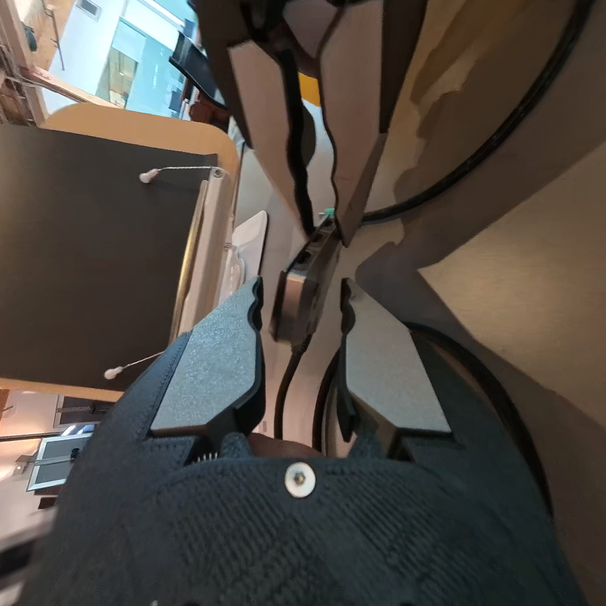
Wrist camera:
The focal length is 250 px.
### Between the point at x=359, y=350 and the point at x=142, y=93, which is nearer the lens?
The point at x=359, y=350

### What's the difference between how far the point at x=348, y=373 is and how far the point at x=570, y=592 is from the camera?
Around 3.7 centimetres

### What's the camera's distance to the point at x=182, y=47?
Around 205.7 centimetres

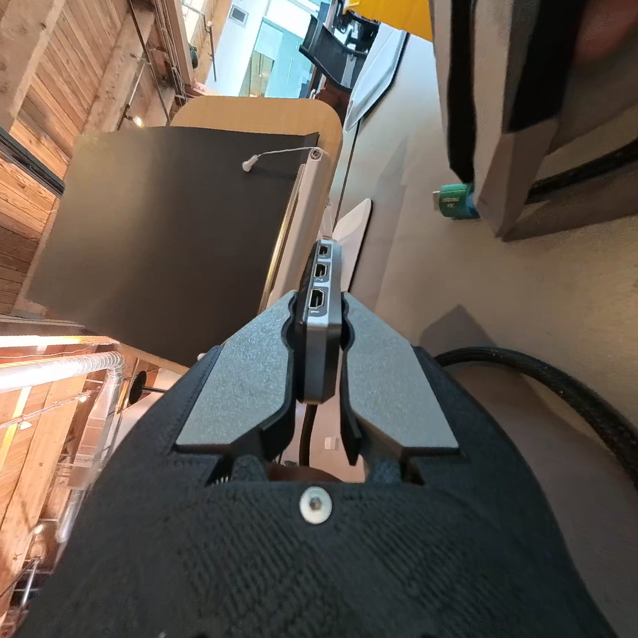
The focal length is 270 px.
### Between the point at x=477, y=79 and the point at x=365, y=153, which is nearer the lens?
The point at x=477, y=79

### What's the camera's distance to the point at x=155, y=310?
Around 32.9 centimetres

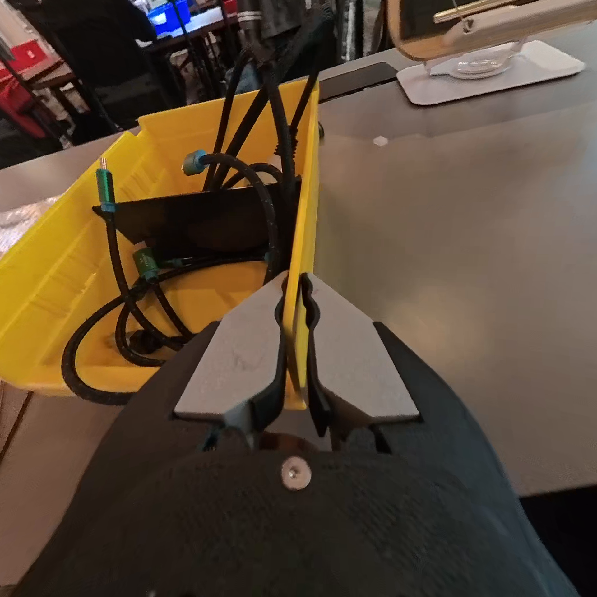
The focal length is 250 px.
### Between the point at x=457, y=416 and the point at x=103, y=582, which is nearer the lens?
The point at x=103, y=582

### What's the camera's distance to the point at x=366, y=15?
Around 263.0 centimetres

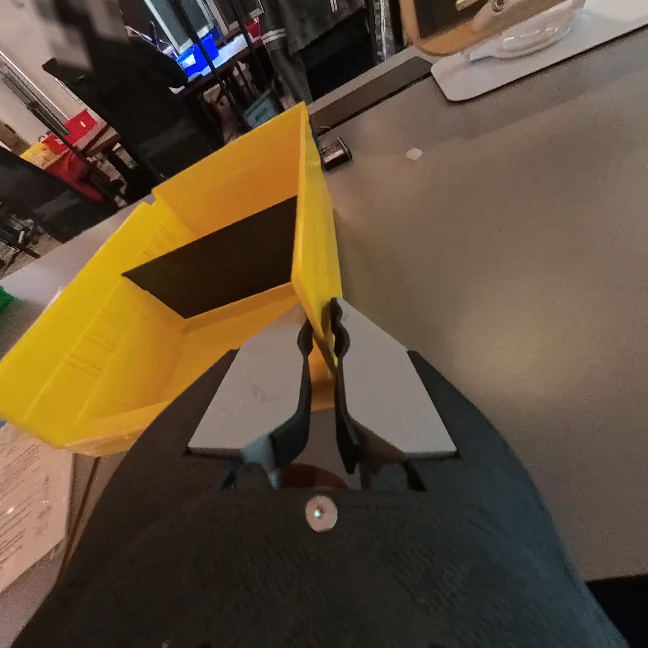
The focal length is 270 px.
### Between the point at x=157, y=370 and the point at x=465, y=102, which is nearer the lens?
The point at x=157, y=370

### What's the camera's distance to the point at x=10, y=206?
Around 183.1 centimetres

